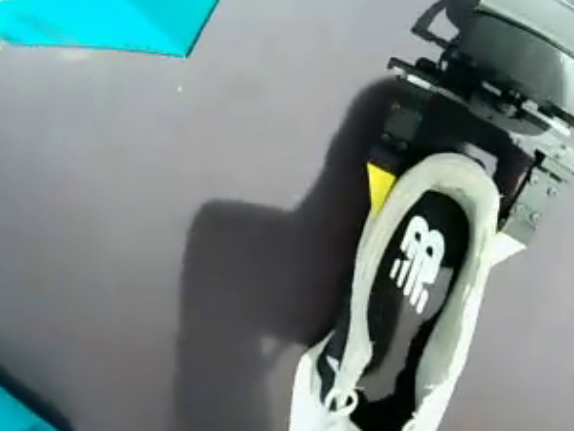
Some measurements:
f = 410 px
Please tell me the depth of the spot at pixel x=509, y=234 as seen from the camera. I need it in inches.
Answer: Approx. 8.8 inches
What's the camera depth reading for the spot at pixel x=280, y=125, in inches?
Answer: Approx. 13.0 inches
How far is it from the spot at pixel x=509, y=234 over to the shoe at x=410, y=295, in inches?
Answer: Approx. 3.1 inches
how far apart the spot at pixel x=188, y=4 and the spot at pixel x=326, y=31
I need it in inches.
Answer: Approx. 4.8 inches
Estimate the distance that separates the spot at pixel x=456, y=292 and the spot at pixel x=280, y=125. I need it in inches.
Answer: Approx. 7.4 inches
